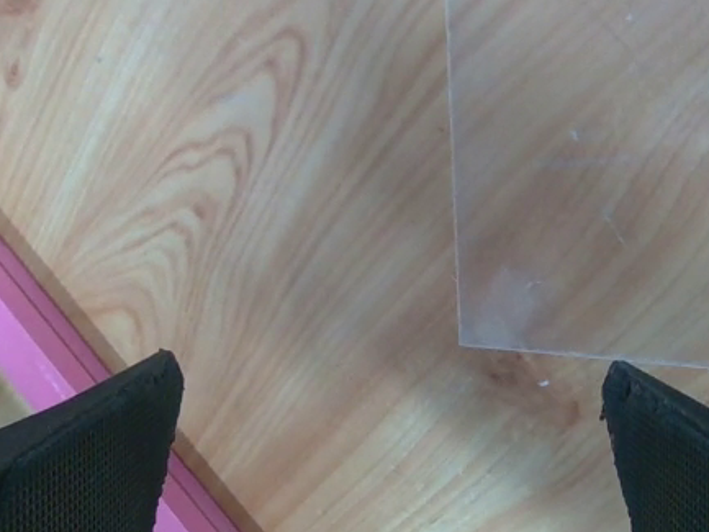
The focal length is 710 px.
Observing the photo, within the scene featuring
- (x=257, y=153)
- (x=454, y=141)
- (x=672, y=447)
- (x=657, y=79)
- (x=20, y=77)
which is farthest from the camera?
(x=20, y=77)

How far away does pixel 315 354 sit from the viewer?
0.195 metres

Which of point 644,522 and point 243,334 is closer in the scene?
point 644,522

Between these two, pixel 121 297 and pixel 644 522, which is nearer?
pixel 644 522

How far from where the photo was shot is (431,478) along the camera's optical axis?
0.189 m

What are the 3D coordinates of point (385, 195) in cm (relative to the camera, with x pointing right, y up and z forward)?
(0.8, 1.7, 17.4)

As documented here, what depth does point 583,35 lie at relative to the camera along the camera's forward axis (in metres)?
0.146

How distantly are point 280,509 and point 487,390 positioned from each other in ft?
0.264

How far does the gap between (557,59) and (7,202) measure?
17.5 centimetres

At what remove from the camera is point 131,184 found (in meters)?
0.208

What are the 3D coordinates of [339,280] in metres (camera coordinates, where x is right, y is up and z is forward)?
(-0.004, -0.004, 0.186)

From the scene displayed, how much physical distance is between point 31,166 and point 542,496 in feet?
0.584

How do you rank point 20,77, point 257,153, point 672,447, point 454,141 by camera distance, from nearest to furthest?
1. point 672,447
2. point 454,141
3. point 257,153
4. point 20,77

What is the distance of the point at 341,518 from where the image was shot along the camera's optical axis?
205 mm

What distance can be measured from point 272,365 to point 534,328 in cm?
7.6

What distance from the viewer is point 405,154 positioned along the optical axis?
0.169m

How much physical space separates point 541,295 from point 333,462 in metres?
0.080

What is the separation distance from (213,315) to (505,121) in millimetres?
100

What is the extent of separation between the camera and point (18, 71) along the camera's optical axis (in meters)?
0.215

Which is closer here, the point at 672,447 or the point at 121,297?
the point at 672,447

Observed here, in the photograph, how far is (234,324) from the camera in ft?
0.670

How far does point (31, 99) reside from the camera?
8.49 inches

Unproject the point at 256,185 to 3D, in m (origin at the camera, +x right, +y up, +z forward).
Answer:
(-0.026, 0.021, 0.190)
